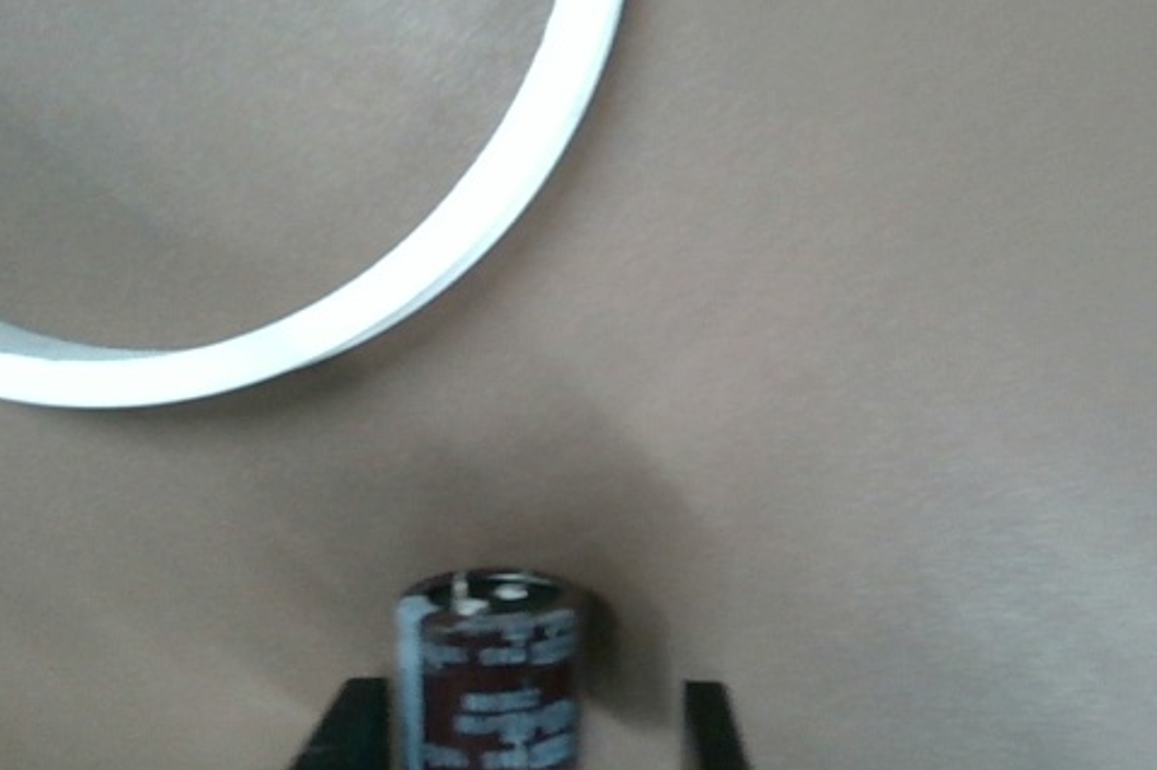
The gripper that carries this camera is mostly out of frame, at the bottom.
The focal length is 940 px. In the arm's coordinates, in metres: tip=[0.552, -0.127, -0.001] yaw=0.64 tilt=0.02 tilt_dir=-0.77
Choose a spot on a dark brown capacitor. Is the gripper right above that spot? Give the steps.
Dark brown capacitor: at (494, 749)
Spot straight below the gripper: (532, 762)
Gap right in the image ≈ -0.004 m
Gap up in the image ≈ 0.013 m
Image right, in the arm's axes = (cos(yaw), sin(yaw)) = (cos(0.64), sin(0.64)) = (0.802, 0.597)
Image up, in the arm's axes = (-sin(yaw), cos(yaw)) = (-0.597, 0.802)
Move = gap right · image right + gap up · image up = -0.004 · (0.802, 0.597) + 0.013 · (-0.597, 0.802) = (-0.011, 0.008) m
Goal = tip + move = (0.552, -0.127) + (-0.011, 0.008) = (0.541, -0.119) m
Length of the move = √((-0.011)² + 0.008²) = 0.014 m
Lined up (within 0.02 m)? 0.014 < 0.02, so yes
